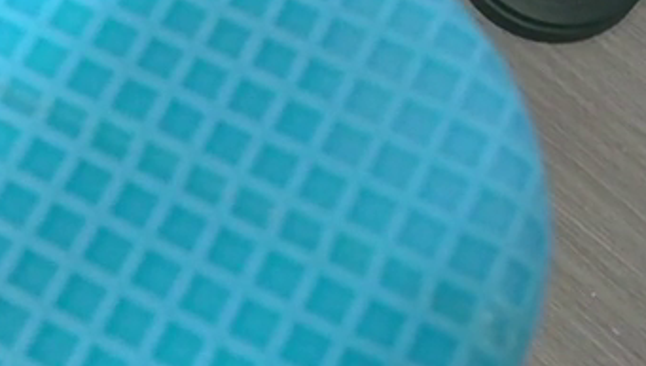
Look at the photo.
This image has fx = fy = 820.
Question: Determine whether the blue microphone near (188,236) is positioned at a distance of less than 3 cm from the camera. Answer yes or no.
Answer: No

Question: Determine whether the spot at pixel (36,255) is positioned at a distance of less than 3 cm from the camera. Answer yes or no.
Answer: No

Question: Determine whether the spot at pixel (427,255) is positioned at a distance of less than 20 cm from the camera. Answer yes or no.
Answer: Yes

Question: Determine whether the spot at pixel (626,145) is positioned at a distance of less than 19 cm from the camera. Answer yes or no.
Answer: No

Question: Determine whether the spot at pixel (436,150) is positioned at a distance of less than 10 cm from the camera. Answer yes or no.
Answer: Yes

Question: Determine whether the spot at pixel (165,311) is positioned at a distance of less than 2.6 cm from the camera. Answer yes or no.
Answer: No

